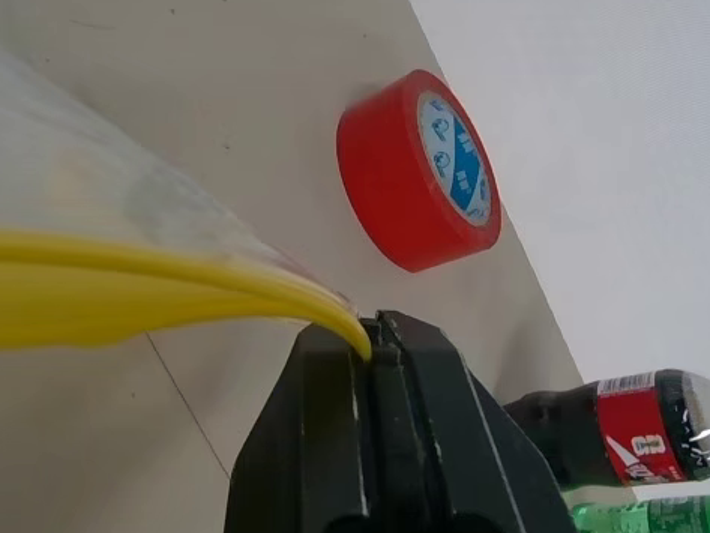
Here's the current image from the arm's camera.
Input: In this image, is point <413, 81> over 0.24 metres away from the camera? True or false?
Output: True.
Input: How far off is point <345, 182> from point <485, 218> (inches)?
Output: Around 3.6 inches.
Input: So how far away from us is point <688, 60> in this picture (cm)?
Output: Around 59.2 centimetres.
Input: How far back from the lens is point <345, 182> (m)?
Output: Around 0.340 metres.
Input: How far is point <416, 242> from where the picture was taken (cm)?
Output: Around 34.2 centimetres.
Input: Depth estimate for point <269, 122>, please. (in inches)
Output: Around 11.7 inches.
